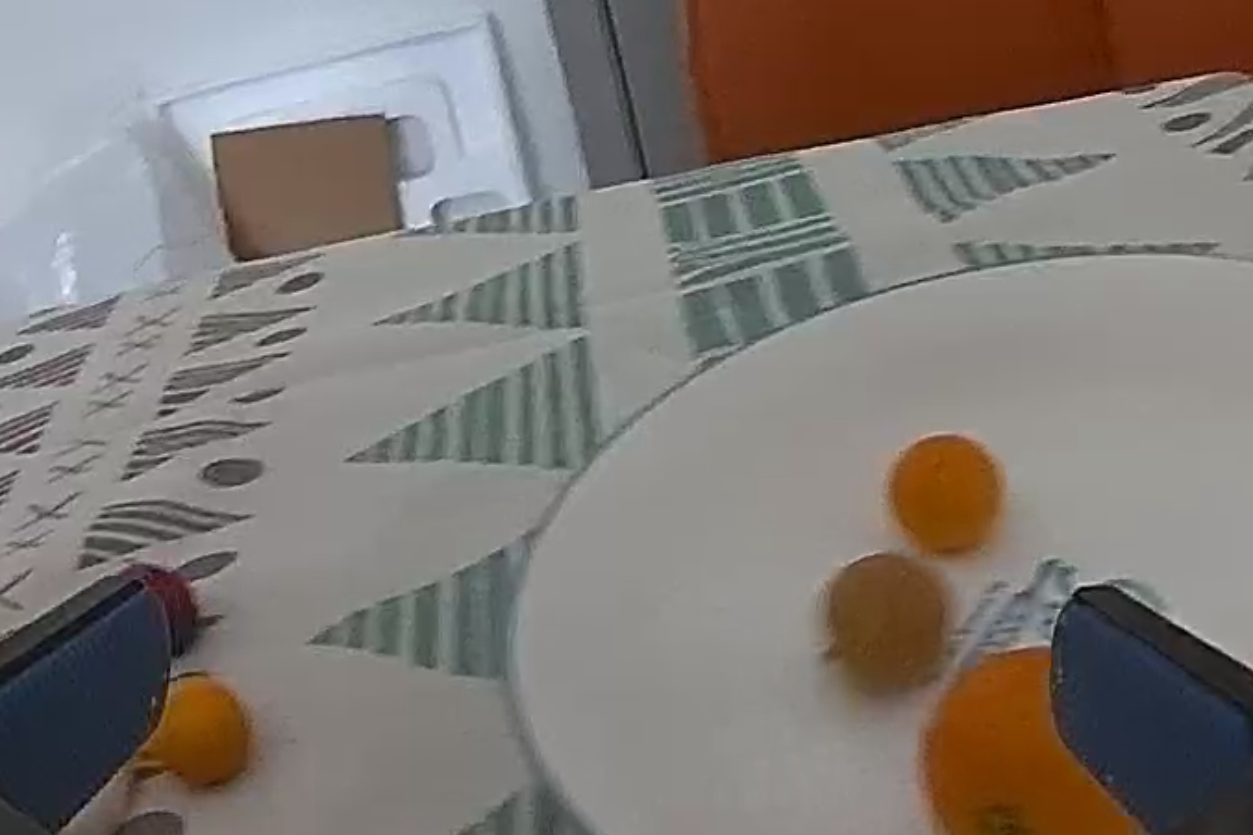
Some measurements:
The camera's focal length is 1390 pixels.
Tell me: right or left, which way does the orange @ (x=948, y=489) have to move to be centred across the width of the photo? left
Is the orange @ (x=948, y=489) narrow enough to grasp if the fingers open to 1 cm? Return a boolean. false
